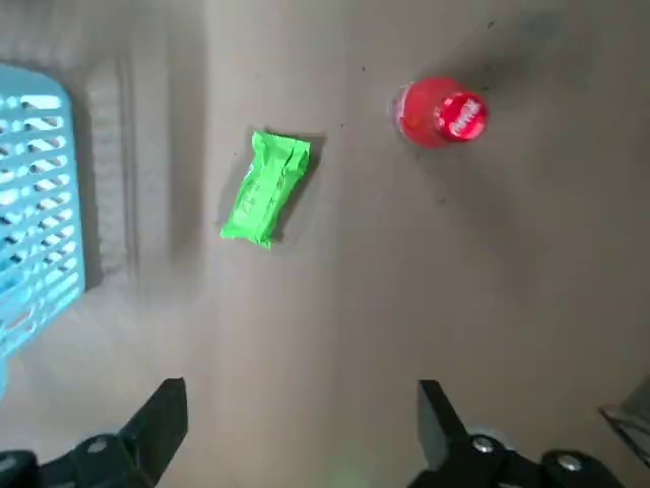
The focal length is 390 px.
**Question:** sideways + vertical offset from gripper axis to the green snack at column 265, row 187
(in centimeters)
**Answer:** 5.3 centimeters to the left / 8.4 centimeters up

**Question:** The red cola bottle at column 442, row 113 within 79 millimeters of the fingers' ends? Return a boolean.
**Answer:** false

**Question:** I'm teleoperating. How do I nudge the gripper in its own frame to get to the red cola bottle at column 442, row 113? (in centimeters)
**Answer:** 7.4 centimeters to the right / 12.1 centimeters up / 8.3 centimeters forward

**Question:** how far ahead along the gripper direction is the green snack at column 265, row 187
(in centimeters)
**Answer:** around 24.7 centimeters

